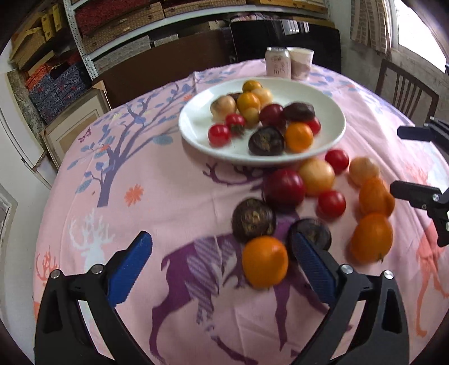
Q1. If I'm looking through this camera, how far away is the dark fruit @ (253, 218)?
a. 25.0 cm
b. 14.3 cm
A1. b

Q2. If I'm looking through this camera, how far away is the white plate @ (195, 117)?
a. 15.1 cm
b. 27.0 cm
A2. b

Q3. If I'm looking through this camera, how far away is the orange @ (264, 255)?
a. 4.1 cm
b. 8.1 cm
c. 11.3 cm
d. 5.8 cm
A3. c

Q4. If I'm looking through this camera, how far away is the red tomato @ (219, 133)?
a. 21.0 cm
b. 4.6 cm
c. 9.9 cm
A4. a

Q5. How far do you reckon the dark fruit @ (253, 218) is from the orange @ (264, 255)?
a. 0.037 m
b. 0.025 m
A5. a

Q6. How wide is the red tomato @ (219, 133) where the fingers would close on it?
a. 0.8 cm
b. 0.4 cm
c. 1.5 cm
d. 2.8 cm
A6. d

